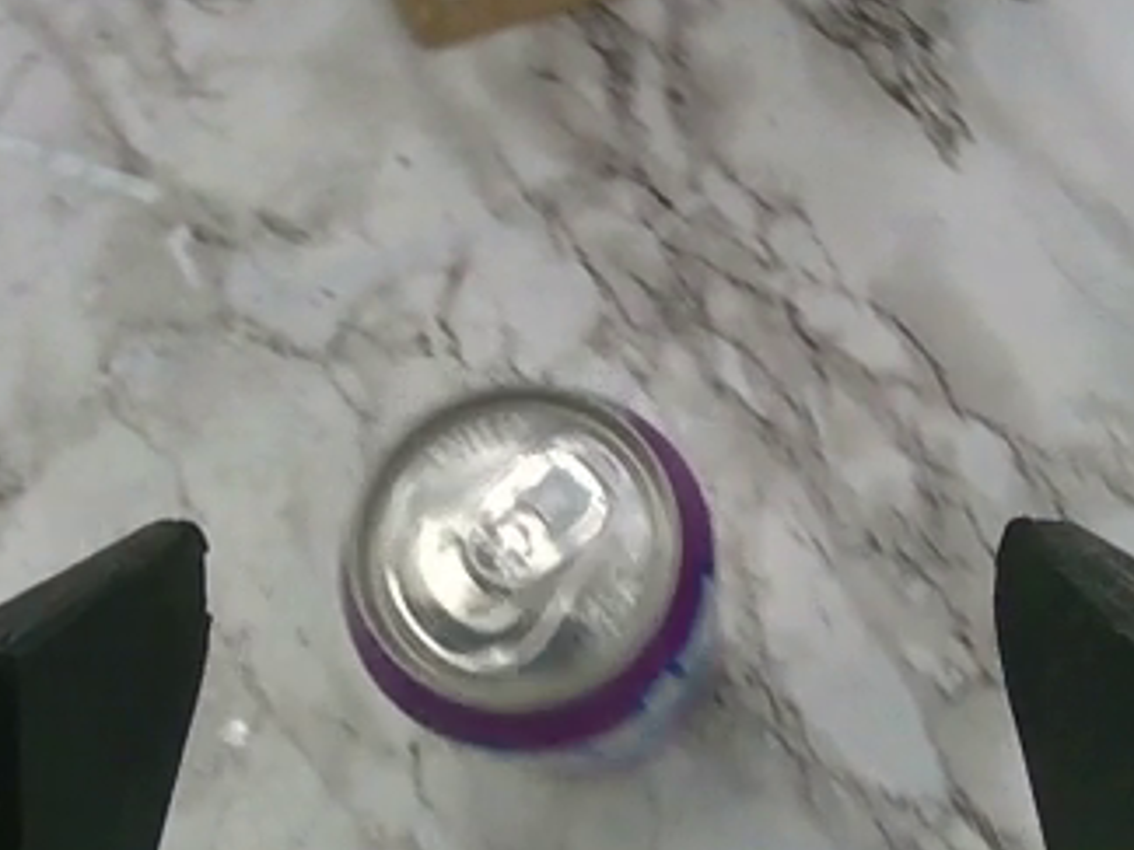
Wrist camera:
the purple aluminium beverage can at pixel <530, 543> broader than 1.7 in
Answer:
Yes
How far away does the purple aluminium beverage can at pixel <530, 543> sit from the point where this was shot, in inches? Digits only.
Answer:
8.9
